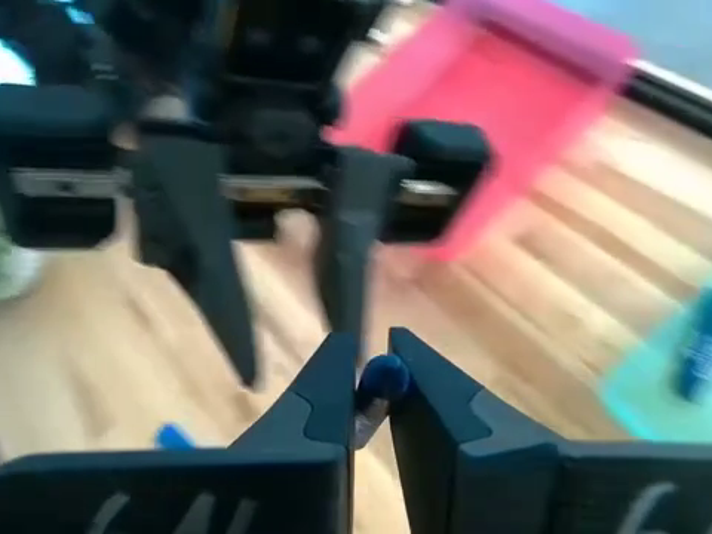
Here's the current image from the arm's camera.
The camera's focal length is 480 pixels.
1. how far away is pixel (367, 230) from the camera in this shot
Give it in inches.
approx. 6.6 inches
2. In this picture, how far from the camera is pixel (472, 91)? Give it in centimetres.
approx. 52.9 centimetres
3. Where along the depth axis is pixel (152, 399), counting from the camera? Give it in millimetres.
approx. 486 millimetres
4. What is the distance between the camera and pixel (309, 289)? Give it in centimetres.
approx. 49.0 centimetres
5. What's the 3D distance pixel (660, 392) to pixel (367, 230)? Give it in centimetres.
approx. 33.5 centimetres
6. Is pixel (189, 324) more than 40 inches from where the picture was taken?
no
